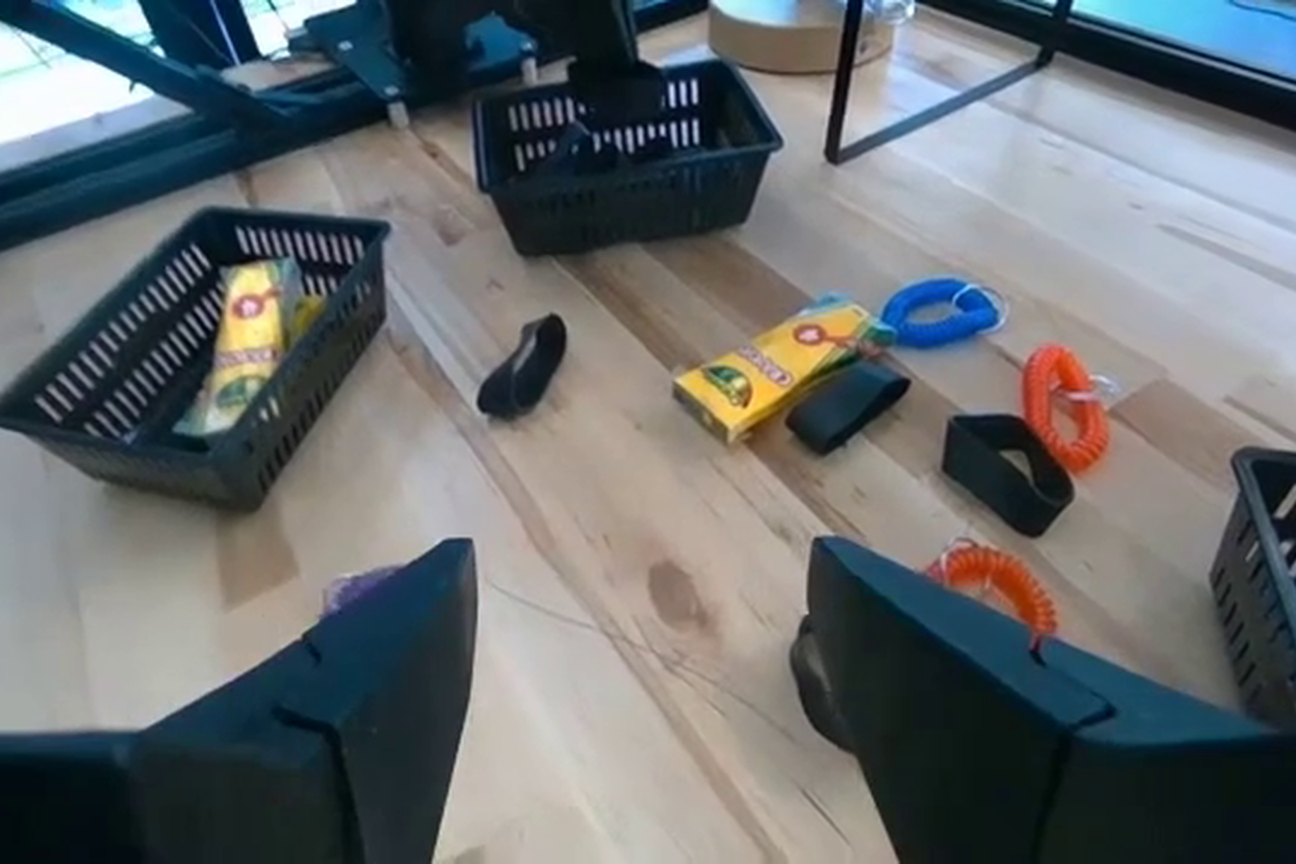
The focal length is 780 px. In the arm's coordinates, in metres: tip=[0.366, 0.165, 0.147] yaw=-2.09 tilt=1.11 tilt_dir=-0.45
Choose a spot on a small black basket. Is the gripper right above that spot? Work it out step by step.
Small black basket: at (1275, 562)
Where the gripper would land: below the picture
Offset right in the picture ≈ 0.166 m
Offset up in the picture ≈ 0.058 m
Picture right, in the arm's axes = (cos(yaw), sin(yaw)) = (cos(-2.09), sin(-2.09)) = (-0.496, -0.868)
Picture up, in the arm's axes = (-sin(yaw), cos(yaw)) = (0.868, -0.496)
Move = offset right · picture right + offset up · picture up = 0.166 · (-0.496, -0.868) + 0.058 · (0.868, -0.496) = (-0.032, -0.173) m
Target = tip + move = (0.366, 0.165) + (-0.032, -0.173) = (0.334, -0.008) m
Distance to move = √((-0.032)² + (-0.173)²) = 0.176 m
Lined up (within 0.02 m)? 0.176 ≥ 0.02, so no
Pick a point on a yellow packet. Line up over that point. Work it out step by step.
Yellow packet: at (742, 387)
Where the gripper would land: below the picture
Offset right in the picture ≈ 0.035 m
Offset up in the picture ≈ 0.177 m
Picture right, in the arm's axes = (cos(yaw), sin(yaw)) = (cos(-2.09), sin(-2.09)) = (-0.496, -0.868)
Picture up, in the arm's axes = (-sin(yaw), cos(yaw)) = (0.868, -0.496)
Move = offset right · picture right + offset up · picture up = 0.035 · (-0.496, -0.868) + 0.177 · (0.868, -0.496) = (0.136, -0.118) m
Target = tip + move = (0.366, 0.165) + (0.136, -0.118) = (0.502, 0.047) m
Distance to move = √(0.136² + (-0.118)²) = 0.180 m
Already lined up (within 0.02 m)? 0.180 ≥ 0.02, so no
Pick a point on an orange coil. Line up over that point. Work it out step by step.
Orange coil: at (1052, 373)
Where the gripper would land: below the picture
Offset right in the picture ≈ 0.168 m
Offset up in the picture ≈ 0.184 m
Picture right, in the arm's axes = (cos(yaw), sin(yaw)) = (cos(-2.09), sin(-2.09)) = (-0.496, -0.868)
Picture up, in the arm's axes = (-sin(yaw), cos(yaw)) = (0.868, -0.496)
Move = offset right · picture right + offset up · picture up = 0.168 · (-0.496, -0.868) + 0.184 · (0.868, -0.496) = (0.076, -0.237) m
Target = tip + move = (0.366, 0.165) + (0.076, -0.237) = (0.442, -0.072) m
Distance to move = √(0.076² + (-0.237)²) = 0.249 m
Already lined up (within 0.02 m)? 0.249 ≥ 0.02, so no
